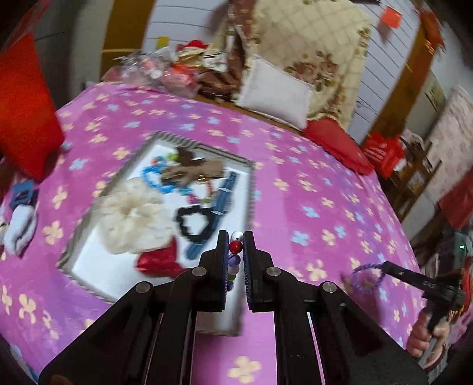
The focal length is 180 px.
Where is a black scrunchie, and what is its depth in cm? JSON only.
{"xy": [183, 211], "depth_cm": 27.6}
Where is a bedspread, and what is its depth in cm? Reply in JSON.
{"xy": [334, 221], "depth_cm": 40.4}
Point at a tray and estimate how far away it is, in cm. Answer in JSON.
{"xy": [102, 273], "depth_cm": 17.2}
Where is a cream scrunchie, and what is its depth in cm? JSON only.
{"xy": [135, 222], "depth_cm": 20.9}
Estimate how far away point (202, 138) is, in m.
0.460
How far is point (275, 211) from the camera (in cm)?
35.9
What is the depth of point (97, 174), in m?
0.271
